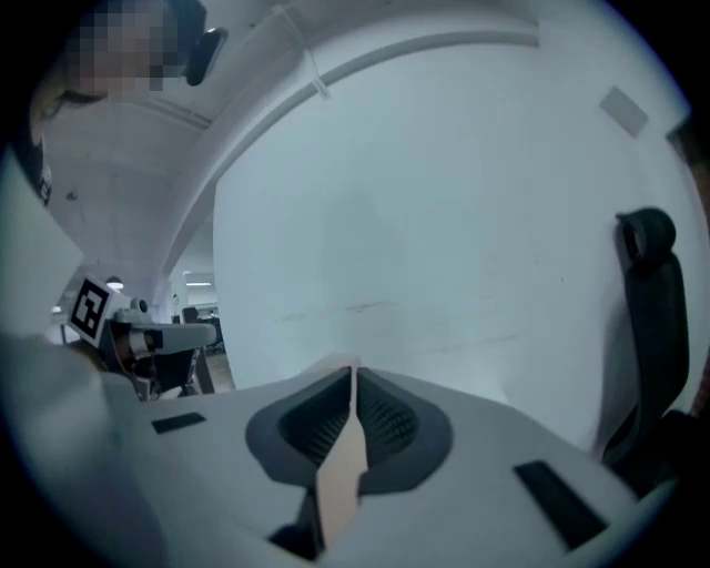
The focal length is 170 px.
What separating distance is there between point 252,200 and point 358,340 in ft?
2.828

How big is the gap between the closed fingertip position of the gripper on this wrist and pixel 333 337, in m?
0.458

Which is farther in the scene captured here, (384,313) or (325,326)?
(325,326)

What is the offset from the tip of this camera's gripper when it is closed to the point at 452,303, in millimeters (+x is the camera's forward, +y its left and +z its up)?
(290, -255, 7)

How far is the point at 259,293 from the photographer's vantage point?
2.324 ft

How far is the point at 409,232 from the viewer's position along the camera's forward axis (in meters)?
0.438

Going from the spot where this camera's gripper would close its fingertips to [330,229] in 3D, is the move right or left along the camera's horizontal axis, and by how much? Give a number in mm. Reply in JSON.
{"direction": "left", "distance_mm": 81}

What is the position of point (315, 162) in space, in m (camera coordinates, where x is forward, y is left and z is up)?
(0.565, 0.161, 0.488)

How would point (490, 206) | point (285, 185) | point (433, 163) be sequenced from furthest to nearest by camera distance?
point (285, 185) → point (433, 163) → point (490, 206)

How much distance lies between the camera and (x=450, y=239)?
395 mm

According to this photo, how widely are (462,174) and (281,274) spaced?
0.709 m

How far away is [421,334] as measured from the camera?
42.9 centimetres

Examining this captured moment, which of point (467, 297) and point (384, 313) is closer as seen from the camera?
point (467, 297)

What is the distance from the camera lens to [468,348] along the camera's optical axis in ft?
1.234

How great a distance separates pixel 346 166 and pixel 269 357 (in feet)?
2.821

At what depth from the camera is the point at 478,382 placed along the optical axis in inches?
14.10

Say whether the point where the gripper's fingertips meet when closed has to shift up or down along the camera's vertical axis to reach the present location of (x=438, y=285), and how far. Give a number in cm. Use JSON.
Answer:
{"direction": "up", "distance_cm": 5.3}

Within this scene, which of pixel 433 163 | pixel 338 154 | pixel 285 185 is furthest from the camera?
pixel 285 185

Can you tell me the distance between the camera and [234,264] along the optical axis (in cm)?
80.7

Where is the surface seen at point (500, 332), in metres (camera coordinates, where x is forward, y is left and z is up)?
(0.342, -0.372, -0.120)

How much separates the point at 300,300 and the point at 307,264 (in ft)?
0.443

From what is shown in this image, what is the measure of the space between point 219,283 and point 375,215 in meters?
1.055

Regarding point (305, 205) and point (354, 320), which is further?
point (305, 205)

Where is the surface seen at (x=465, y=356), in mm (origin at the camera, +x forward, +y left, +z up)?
(378, -290, -189)

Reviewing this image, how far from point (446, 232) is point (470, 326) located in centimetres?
25.5

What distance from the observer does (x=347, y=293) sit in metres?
0.517

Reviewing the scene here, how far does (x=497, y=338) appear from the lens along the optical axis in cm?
34.5
